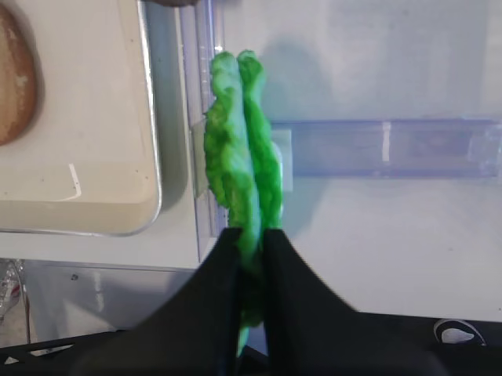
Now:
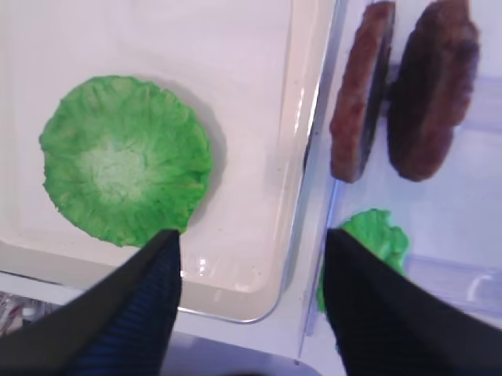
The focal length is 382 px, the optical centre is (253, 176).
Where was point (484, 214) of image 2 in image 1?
[392, 47]
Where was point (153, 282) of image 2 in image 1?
on the gripper
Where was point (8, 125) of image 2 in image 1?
out of view
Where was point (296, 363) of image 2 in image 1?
hidden
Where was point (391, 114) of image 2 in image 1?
out of view
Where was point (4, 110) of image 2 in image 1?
out of view
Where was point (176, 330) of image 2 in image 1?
[70, 260]
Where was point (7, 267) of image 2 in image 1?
out of view
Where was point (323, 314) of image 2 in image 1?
[228, 213]
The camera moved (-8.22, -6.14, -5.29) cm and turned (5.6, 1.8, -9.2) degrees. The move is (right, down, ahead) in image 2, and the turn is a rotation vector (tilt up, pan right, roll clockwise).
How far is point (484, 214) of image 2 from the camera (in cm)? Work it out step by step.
Same point in image 1: (392, 47)
Lens distortion: small
Without the rotation = (392, 47) rotated by (-5.6, -1.8, 9.2) degrees = (391, 110)
Disparity in y = 110 - 214 = -104 px
Pixels from centre = 110 - 176 = -66 px
Depth = (focal length · move down - pixels from centre · move ahead) / disparity = (382 · (-6.14) - (-66) · (-5.29)) / (-104) = (-2345.48 - 349.14) / (-104) = -2694.62 / (-104) = 25.9 cm
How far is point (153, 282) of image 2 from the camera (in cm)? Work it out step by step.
Same point in image 1: it moves with the camera, so can't triangulate
Estimated depth ≈ 9.2 cm
